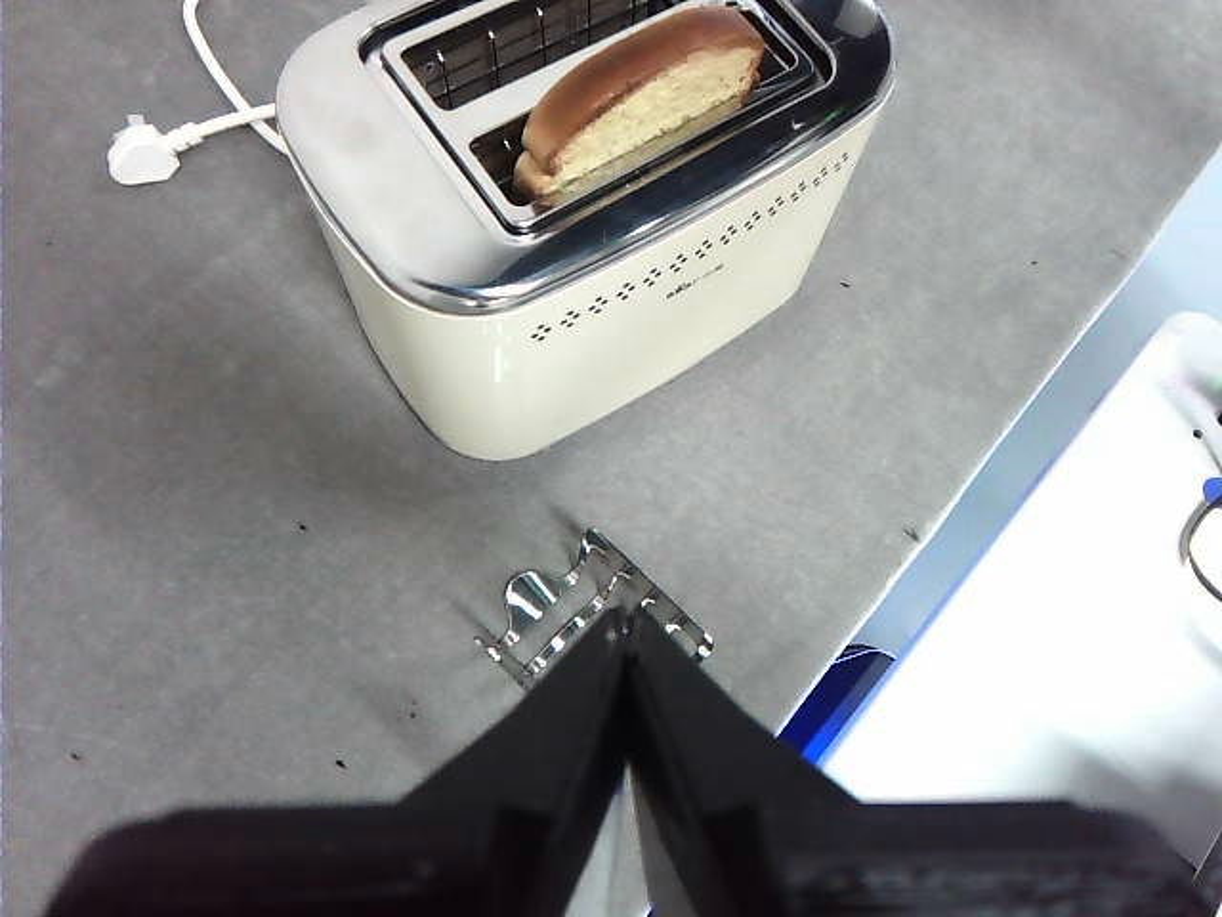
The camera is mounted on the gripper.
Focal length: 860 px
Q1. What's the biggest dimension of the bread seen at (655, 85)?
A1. At full length, the bread seen at (655, 85) measures close to 0.098 metres.

